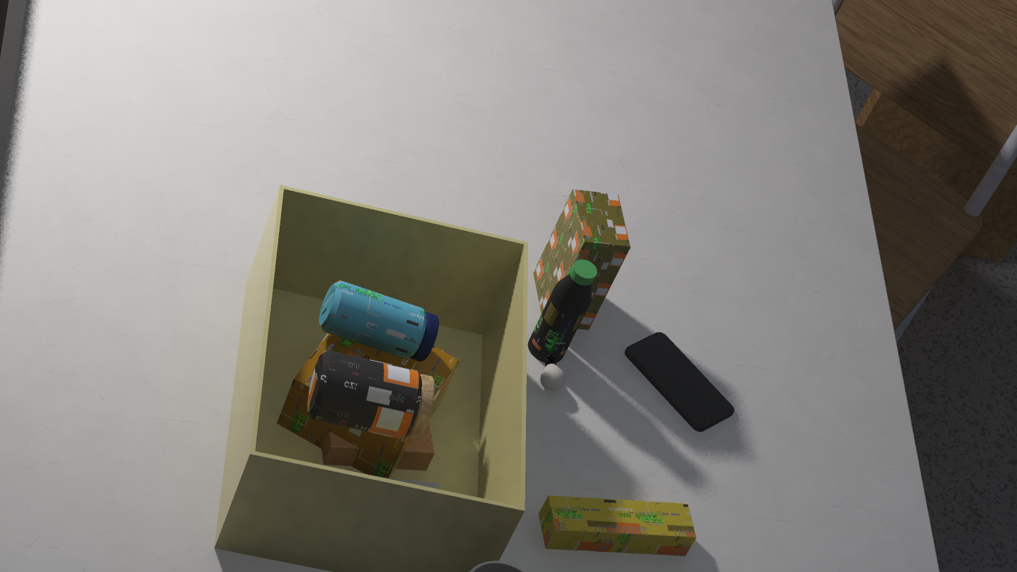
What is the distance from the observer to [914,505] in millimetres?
3055

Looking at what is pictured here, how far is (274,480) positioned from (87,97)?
28.00 inches

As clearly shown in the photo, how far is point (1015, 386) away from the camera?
4587mm

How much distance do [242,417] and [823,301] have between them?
90.1cm

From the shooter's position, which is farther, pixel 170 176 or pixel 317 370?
pixel 170 176

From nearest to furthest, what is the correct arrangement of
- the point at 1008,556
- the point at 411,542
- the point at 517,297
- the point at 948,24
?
the point at 411,542 < the point at 517,297 < the point at 948,24 < the point at 1008,556

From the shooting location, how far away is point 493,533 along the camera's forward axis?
2.661m

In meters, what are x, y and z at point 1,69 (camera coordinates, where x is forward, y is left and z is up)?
(2.855, 0.586, 0.250)

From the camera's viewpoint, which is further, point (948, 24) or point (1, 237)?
point (948, 24)

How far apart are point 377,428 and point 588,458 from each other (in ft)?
1.095

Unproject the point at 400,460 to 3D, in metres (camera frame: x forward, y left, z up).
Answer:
(2.825, 0.123, -0.200)

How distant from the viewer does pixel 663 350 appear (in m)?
3.089

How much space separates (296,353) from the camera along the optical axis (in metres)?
2.906

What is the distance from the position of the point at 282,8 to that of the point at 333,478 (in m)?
0.922

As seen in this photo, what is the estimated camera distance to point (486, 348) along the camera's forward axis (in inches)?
117.30

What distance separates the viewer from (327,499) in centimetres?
262.4

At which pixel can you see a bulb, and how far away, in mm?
(552,374), 2975 mm

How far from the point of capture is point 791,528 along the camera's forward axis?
2.968 metres
